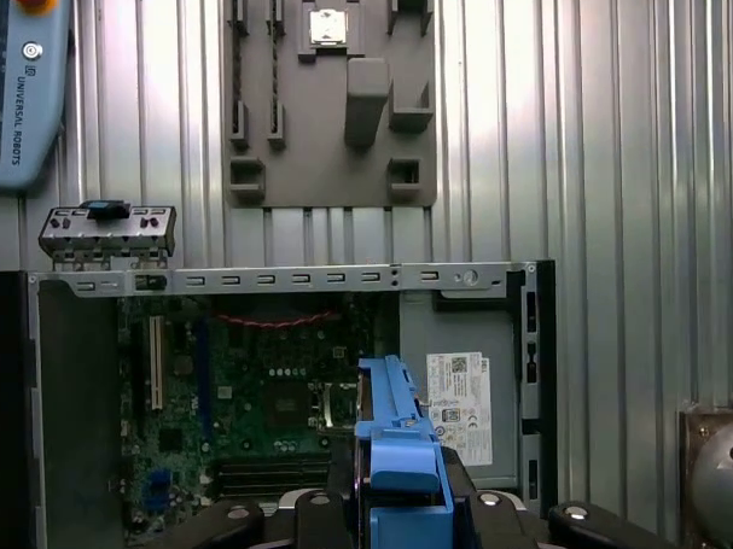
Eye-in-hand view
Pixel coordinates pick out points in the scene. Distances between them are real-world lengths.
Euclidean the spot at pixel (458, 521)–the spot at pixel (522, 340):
0.22 meters
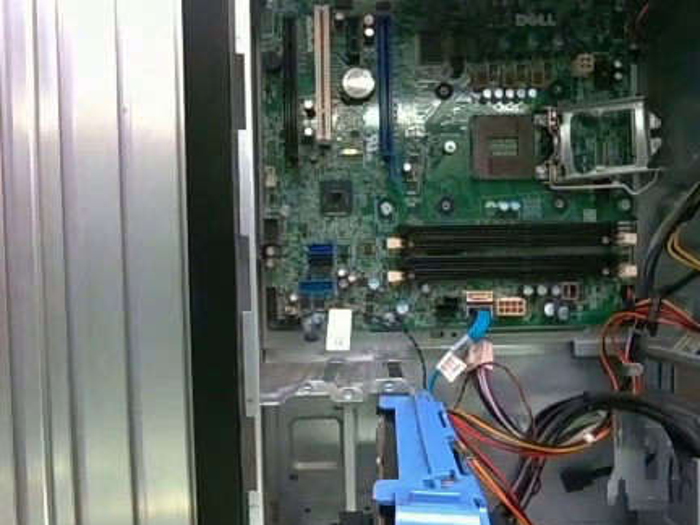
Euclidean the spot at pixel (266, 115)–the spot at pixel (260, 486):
0.25 meters
